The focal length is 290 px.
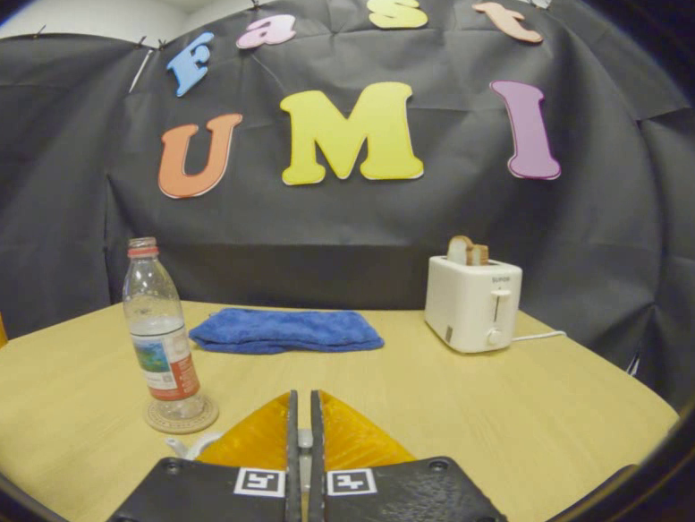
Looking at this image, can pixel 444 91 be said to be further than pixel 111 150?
No

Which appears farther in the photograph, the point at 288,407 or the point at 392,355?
the point at 392,355

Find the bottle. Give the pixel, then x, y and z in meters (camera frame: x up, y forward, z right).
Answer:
[160,349], at (-0.092, 0.208, -0.166)

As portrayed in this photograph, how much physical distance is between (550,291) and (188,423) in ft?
2.631

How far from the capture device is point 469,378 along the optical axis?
14.55 inches

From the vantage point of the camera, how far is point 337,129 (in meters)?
0.686

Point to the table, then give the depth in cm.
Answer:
(447, 403), 30.9 cm

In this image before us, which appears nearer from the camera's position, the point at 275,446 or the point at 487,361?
the point at 275,446

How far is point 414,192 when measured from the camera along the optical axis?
0.660 m

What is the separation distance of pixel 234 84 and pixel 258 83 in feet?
0.330

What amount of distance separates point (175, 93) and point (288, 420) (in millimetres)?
1241

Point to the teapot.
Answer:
(187,446)

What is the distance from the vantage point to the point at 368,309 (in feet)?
2.376

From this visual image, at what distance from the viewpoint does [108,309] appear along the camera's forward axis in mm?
597

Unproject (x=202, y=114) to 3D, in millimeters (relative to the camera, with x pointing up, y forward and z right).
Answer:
(575, 767, -469)

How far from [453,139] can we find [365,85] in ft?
0.970

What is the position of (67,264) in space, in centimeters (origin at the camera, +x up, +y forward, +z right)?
(-0.9, 60.9, -91.1)

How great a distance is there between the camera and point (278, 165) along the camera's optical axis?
0.721m

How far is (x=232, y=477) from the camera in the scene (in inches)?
2.23

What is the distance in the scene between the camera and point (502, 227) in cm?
62.6
